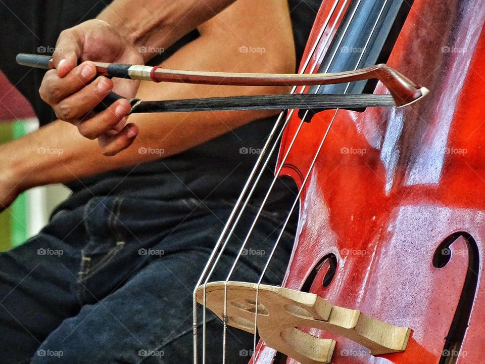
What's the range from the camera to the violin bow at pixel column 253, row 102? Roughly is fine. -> 1.3 meters
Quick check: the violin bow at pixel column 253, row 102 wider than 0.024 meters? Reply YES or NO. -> YES
